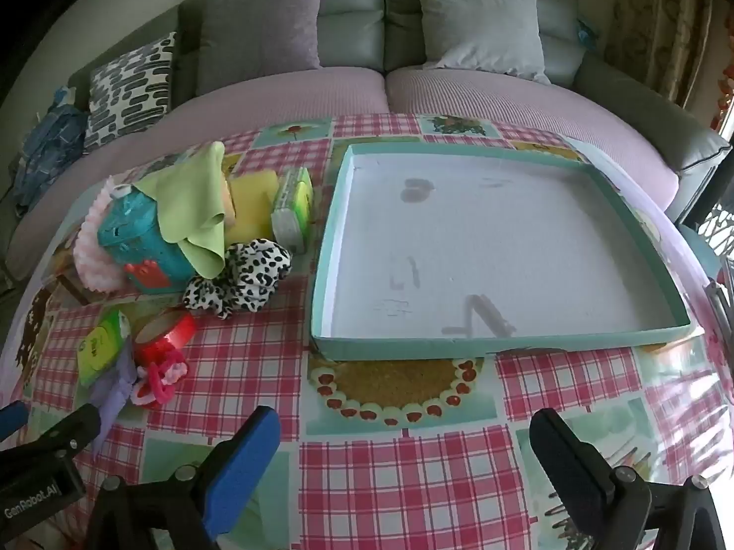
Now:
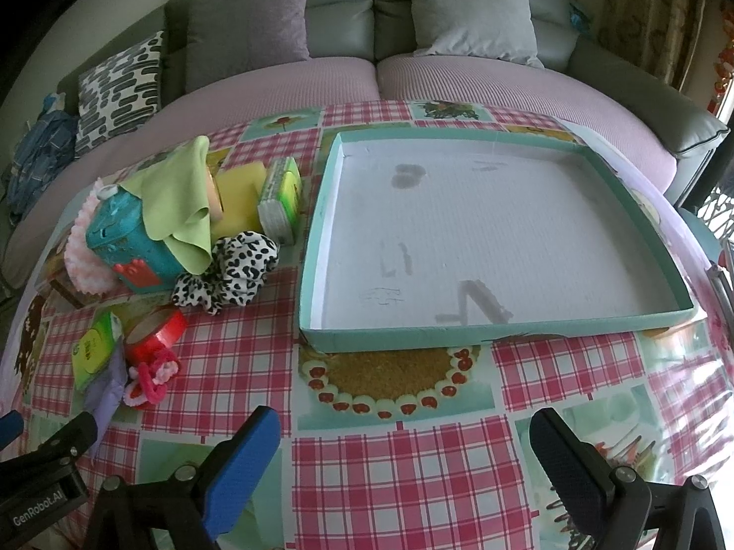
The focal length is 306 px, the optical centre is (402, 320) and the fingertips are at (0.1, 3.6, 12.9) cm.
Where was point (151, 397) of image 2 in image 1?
[159, 397]
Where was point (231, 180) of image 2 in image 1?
[244, 187]
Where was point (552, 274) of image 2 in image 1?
[554, 290]
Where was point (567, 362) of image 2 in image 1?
[567, 376]
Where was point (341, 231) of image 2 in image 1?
[351, 242]
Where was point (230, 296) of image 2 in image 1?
[242, 301]
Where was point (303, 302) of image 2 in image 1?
[315, 311]
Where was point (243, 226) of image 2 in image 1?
[256, 233]
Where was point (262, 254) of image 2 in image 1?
[275, 262]
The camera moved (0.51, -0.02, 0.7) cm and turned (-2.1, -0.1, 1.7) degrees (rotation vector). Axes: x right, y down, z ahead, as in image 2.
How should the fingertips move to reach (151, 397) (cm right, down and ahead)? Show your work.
In image 1: (159, 397)
Lens distortion: too large to triangulate
Depth ≈ 13.3 cm
Right of the camera ≈ -15.1 cm
Down from the camera ≈ 4.6 cm
Offset = (right, down, depth) - fingertips = (-15.1, 4.6, 13.3) - (0.1, 3.6, 12.9) = (-15.2, 1.0, 0.4) cm
Between the fingers? no
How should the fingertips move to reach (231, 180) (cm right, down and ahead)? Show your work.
In image 1: (244, 187)
Lens distortion: too large to triangulate
Depth ≈ 23.1 cm
Right of the camera ≈ -16.0 cm
Down from the camera ≈ -13.1 cm
Offset = (right, down, depth) - fingertips = (-16.0, -13.1, 23.1) - (0.1, 3.6, 12.9) = (-16.1, -16.7, 10.2) cm
Between the fingers? no
